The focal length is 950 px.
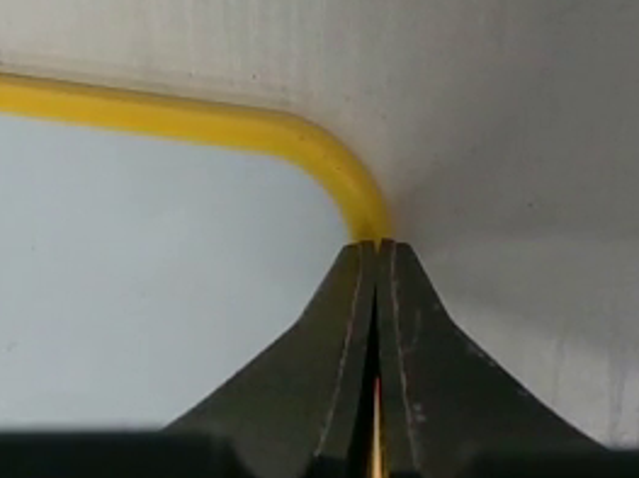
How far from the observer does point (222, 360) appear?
0.18 m

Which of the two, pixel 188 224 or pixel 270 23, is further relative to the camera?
pixel 188 224

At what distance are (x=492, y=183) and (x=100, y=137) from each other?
7.1cm

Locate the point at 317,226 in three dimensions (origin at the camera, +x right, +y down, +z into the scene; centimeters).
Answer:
(0.0, -0.2, 15.7)

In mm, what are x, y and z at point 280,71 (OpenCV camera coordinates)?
(-6, -26, 148)

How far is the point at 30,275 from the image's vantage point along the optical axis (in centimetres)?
19.6

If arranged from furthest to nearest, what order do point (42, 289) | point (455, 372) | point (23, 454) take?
point (42, 289)
point (455, 372)
point (23, 454)

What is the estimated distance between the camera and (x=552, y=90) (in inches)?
5.13

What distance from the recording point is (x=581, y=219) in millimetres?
137

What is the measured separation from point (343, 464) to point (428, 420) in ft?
0.05

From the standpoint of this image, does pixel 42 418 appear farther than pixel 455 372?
Yes

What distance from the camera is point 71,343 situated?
0.20 metres

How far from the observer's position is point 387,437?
8.1cm

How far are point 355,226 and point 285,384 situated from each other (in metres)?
0.06

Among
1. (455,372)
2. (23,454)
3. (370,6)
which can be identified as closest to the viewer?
(23,454)

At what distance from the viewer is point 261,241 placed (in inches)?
6.47

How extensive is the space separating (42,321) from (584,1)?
0.13m

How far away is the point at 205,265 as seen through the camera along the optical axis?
174 millimetres

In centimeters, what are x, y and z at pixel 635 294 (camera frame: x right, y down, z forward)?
(4.7, 0.8, 13.9)

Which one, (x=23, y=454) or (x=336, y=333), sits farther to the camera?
(x=336, y=333)

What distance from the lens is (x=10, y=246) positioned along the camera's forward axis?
0.639 feet

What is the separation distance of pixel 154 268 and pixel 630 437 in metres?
0.09
